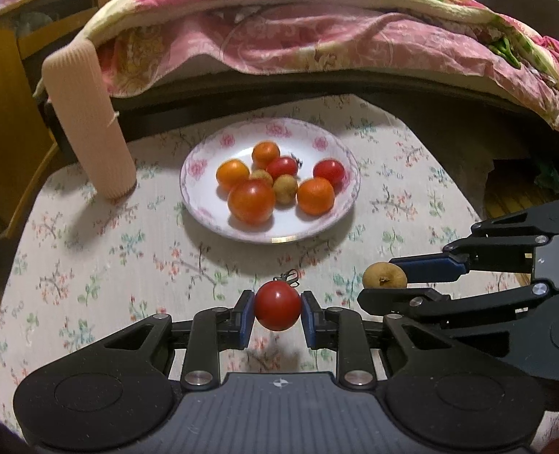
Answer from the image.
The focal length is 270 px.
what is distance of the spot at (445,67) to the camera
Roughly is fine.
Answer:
13 inches
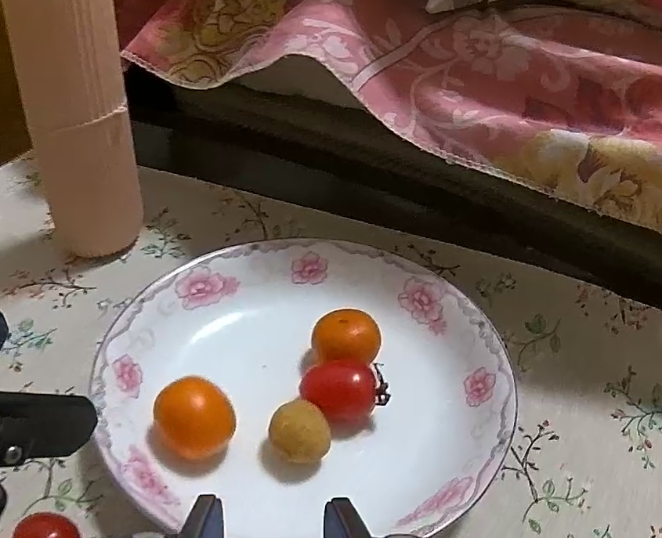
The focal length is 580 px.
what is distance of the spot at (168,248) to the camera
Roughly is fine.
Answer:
14 inches
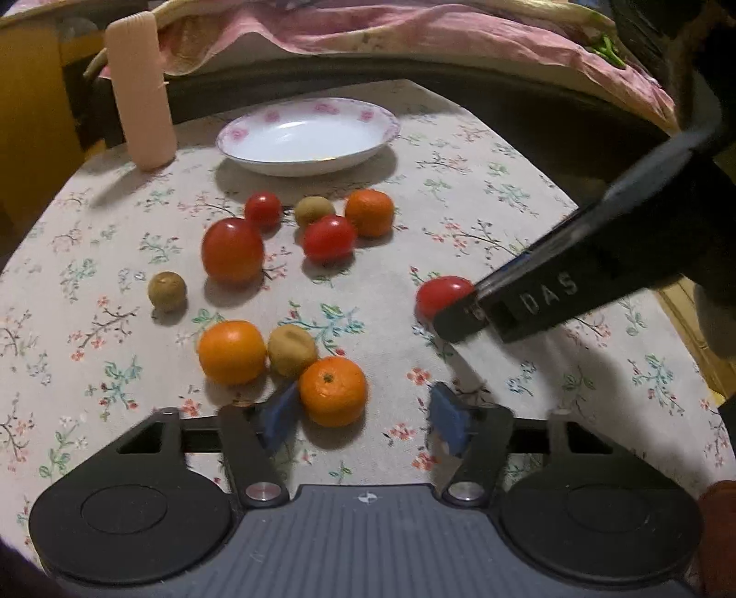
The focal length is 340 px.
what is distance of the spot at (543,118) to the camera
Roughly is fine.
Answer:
18 inches
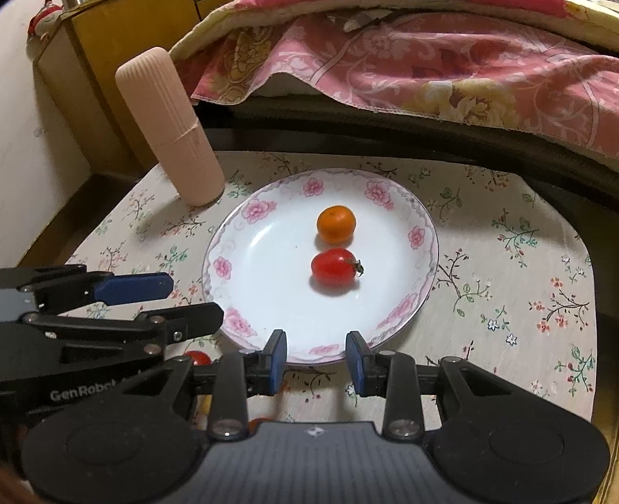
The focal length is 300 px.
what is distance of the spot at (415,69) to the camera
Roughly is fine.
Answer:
8 inches
